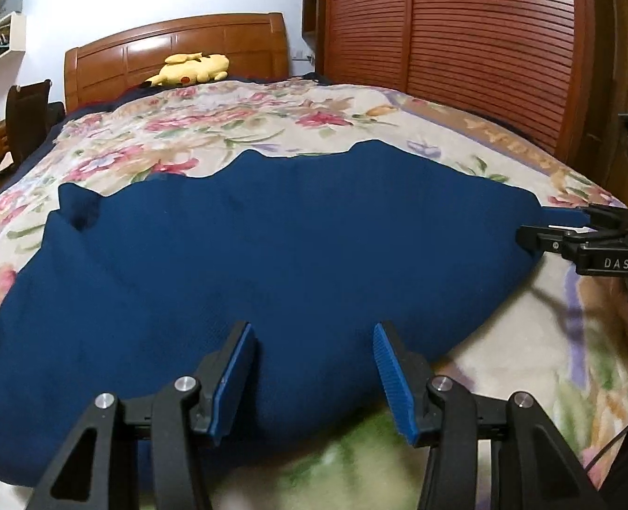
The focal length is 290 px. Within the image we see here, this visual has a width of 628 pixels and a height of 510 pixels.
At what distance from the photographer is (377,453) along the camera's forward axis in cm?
10.5

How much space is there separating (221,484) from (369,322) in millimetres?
108

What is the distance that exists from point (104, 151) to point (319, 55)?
4.529ft

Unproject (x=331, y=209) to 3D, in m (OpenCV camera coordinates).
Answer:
(0.015, -0.039, 0.242)

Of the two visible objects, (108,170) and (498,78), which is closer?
(108,170)

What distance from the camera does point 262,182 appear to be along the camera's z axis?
286mm

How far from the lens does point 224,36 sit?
1350 millimetres

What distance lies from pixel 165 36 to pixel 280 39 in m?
0.761

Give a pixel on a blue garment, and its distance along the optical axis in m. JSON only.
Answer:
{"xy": [271, 271], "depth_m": 0.178}

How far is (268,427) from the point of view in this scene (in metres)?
0.097

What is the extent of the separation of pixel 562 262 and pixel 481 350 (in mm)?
182

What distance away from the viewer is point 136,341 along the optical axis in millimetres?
128

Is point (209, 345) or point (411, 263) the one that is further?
point (411, 263)

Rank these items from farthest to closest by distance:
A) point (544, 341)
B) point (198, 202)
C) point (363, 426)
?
point (198, 202)
point (544, 341)
point (363, 426)

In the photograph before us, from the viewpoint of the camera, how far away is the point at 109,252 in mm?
198

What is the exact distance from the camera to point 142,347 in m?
0.126

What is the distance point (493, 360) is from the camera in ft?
0.462

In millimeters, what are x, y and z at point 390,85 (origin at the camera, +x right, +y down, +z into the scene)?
(328, -730, 1049)
